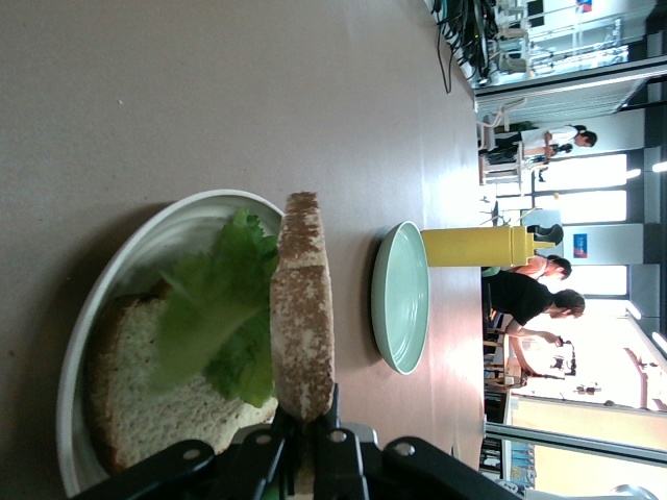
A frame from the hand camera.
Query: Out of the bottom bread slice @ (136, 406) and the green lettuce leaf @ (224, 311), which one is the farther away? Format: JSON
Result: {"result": "green lettuce leaf"}
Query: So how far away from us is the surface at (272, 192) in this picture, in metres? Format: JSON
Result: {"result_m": 0.305}
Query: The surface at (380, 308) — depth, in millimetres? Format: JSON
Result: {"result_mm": 458}
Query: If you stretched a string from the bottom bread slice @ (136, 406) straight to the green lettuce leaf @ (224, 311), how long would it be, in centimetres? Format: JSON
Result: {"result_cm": 5.8}
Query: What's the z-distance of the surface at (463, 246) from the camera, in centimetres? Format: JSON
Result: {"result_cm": 64.2}
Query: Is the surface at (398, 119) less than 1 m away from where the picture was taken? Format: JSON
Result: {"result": true}
